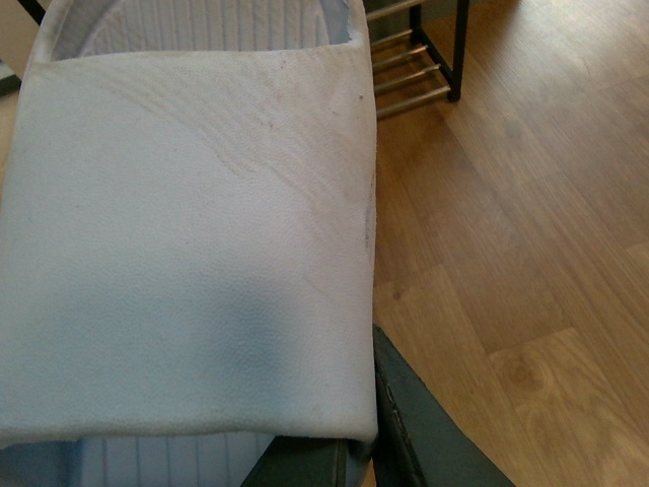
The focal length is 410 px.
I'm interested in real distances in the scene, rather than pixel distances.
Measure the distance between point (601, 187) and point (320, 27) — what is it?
61.9cm

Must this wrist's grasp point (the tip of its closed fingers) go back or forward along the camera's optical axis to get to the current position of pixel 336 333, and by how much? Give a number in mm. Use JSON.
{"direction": "back", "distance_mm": 31}

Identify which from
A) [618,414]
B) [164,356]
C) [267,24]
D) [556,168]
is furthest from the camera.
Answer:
[556,168]

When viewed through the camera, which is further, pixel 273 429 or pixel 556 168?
pixel 556 168

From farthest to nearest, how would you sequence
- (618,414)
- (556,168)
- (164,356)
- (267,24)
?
1. (556,168)
2. (618,414)
3. (267,24)
4. (164,356)

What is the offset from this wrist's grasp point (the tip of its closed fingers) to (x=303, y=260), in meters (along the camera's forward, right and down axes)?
(-0.032, -0.011, -0.020)

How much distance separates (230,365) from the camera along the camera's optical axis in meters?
0.062

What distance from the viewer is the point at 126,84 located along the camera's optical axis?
78mm

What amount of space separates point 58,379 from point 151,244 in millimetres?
25

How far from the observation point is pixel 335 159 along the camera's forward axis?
0.076 meters

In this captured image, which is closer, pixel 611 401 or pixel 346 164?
pixel 346 164

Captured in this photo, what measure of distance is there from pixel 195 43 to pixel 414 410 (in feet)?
0.307

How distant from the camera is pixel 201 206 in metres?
0.069

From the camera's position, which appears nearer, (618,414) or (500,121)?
(618,414)

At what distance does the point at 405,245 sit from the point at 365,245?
53.7 cm

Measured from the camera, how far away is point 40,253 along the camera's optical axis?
0.068 metres

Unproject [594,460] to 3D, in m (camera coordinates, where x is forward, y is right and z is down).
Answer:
(0.419, 0.283, 0.222)

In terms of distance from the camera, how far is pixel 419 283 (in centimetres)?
56.8

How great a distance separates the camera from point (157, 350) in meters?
0.062

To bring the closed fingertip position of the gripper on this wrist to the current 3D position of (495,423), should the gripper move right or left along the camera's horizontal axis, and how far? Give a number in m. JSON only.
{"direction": "right", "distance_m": 0.188}

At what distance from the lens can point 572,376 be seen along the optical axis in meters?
0.462

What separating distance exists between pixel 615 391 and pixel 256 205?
53.0 centimetres

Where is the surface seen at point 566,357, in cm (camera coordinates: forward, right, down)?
(47.4, 28.6, 13.0)

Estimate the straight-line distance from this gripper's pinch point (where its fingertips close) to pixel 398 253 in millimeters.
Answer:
508

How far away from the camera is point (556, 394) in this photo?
458 mm

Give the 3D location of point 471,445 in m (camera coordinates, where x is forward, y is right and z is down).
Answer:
(0.063, 0.023, 0.031)

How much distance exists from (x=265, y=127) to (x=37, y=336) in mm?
51
